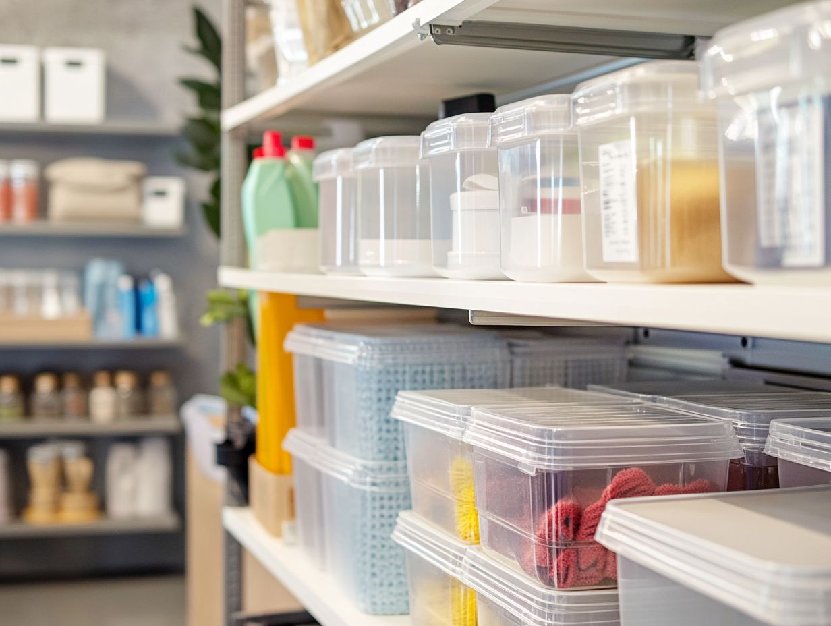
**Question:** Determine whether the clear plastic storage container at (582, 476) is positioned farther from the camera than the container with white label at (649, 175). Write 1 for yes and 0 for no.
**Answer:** 1

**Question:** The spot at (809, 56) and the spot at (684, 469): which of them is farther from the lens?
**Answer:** spot at (684, 469)

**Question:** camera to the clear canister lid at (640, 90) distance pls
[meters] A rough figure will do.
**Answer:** 1.3

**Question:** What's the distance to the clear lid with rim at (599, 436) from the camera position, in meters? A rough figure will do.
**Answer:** 1.5

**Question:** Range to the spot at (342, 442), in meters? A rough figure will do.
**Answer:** 2.1

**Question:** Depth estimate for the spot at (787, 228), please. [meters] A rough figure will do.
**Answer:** 1.1

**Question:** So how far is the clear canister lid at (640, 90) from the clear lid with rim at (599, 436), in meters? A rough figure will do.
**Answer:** 0.4

